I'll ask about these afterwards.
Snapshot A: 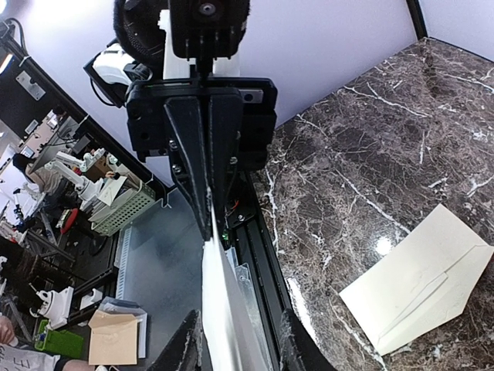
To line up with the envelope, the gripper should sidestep right.
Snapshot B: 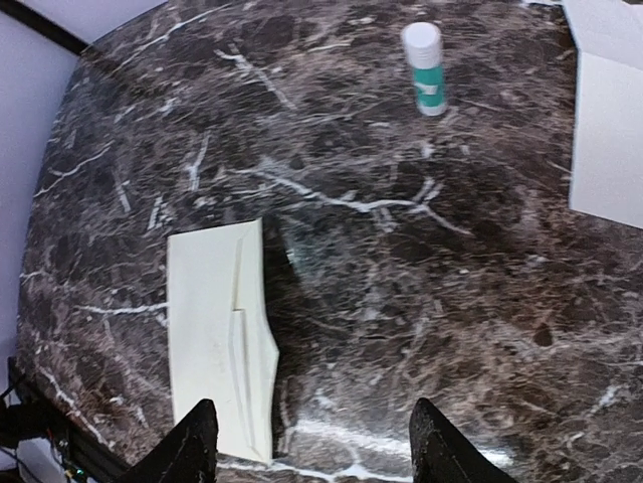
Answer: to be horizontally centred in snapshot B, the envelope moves right.
